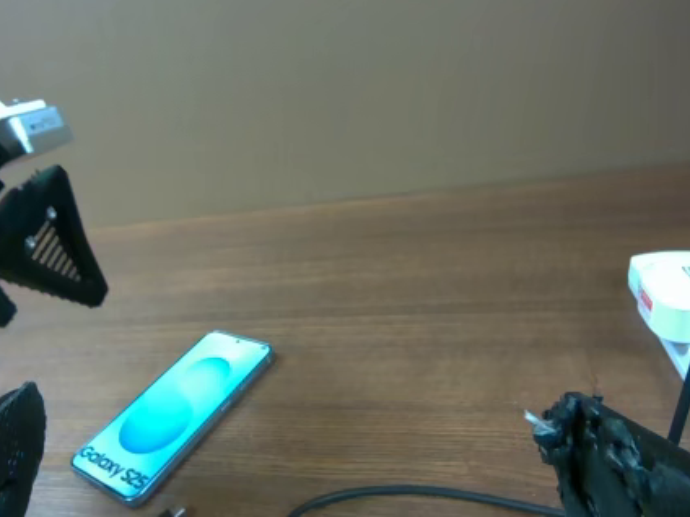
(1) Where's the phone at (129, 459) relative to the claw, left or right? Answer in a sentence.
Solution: The lateral correction needed for the phone is to the left.
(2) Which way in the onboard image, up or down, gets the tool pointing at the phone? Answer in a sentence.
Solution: The gripper, to aim squarely at the phone, must move in the image down.
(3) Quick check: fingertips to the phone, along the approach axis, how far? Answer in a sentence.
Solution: Measured along the approach axis, the fingertips are short of the phone by 16.3 centimetres.
